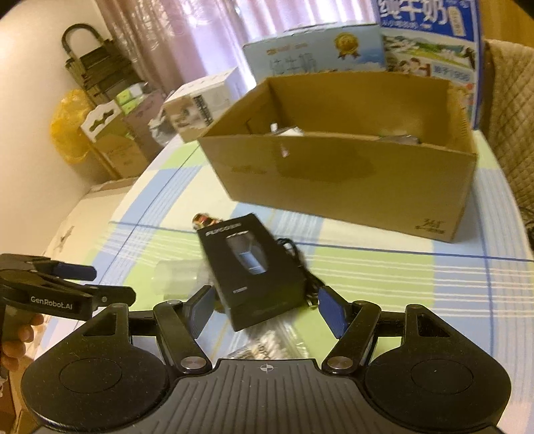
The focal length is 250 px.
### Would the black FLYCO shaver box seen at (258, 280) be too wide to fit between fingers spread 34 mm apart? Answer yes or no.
Yes

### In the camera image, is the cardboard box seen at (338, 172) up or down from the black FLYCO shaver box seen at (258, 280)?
up

